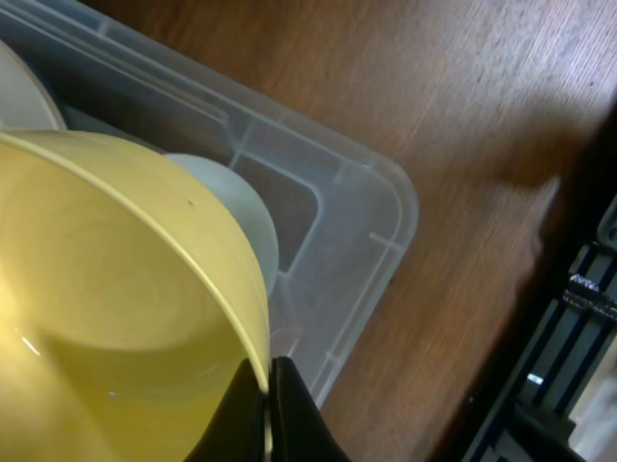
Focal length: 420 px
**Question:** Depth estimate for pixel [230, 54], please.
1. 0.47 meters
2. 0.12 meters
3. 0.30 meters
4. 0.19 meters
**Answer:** 3

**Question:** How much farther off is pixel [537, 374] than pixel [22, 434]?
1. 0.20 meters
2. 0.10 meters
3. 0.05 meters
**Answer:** 1

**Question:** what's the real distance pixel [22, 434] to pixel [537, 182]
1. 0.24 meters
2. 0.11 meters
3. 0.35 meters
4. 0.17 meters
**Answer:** 3

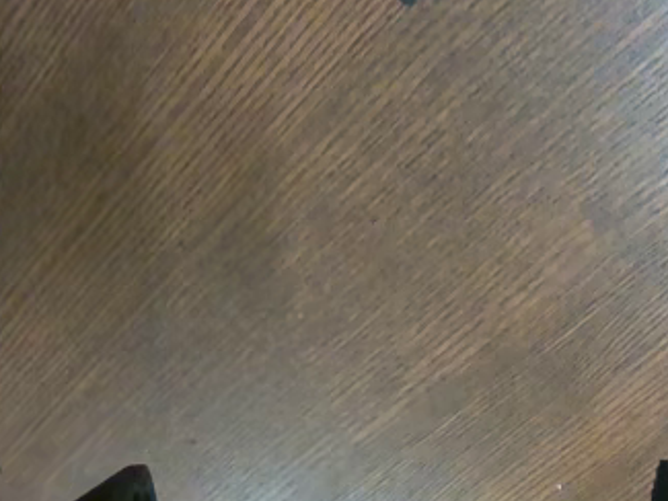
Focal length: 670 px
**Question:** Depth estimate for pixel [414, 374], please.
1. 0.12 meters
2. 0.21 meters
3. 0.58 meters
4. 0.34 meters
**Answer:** 2

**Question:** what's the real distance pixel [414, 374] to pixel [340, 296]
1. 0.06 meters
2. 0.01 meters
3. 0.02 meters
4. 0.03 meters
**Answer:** 4

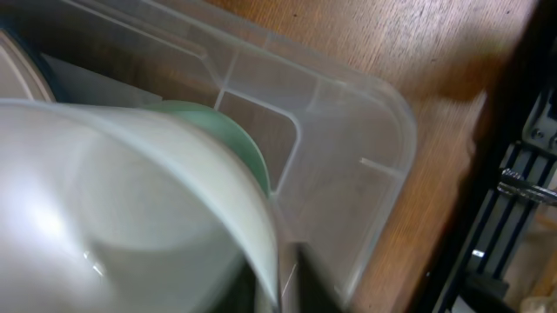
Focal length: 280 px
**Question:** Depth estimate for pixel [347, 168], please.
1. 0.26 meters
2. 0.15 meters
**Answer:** 1

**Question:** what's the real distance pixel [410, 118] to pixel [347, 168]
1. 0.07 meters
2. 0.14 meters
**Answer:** 1

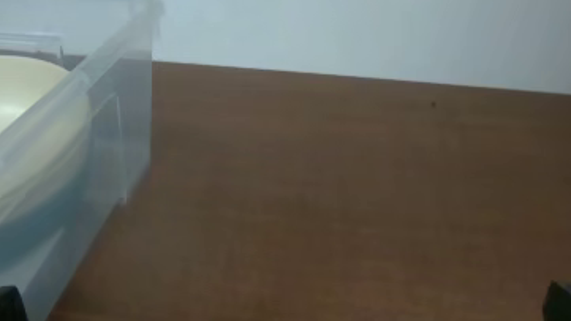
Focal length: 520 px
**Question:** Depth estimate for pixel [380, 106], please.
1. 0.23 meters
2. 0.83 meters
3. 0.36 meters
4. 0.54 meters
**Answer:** 4

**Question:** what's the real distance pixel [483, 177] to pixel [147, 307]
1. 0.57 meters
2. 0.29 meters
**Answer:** 2

